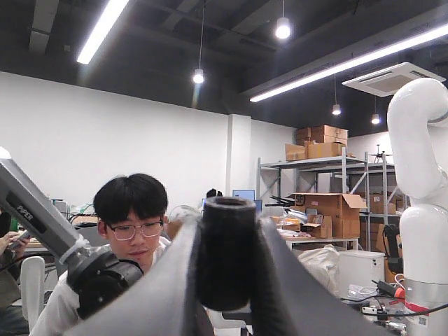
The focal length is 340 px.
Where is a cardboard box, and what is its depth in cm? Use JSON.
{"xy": [295, 152], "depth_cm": 464.8}
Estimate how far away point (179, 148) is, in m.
4.273
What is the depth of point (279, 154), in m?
5.102
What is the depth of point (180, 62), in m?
4.519
